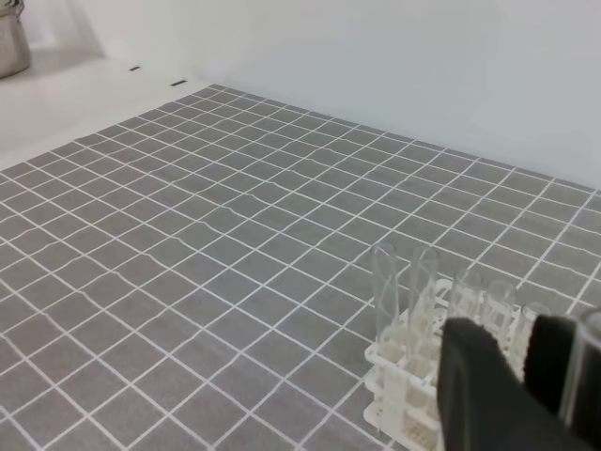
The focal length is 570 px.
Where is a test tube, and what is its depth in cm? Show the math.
Position in the image: (382, 253)
Endpoints: (374, 293), (397, 291)
Size in pixels = √((397 − 374)² + (293 − 291)²) = 23 px
Real size ≈ 2.2 cm
Depth = focal length × real size / size in pixels = 570 × 2.2 / 23 = 54.5 cm
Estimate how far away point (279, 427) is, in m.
0.41
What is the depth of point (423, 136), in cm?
78.9
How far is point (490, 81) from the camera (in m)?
0.69
